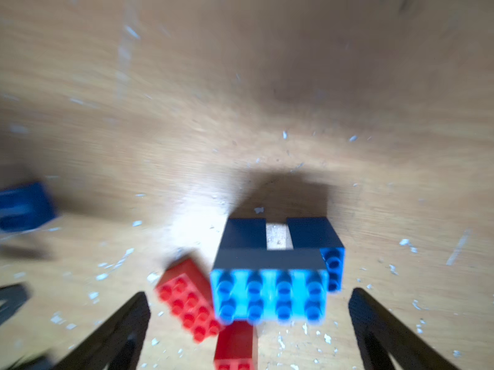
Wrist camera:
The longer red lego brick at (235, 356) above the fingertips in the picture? No.
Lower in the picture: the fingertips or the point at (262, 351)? The point at (262, 351).
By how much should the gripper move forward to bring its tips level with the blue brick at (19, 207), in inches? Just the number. 2.6
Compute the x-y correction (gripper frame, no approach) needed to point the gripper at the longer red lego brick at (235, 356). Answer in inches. left by 0.3; down by 3.9
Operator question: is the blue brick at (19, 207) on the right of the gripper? No.
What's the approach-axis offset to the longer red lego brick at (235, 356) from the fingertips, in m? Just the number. 0.026
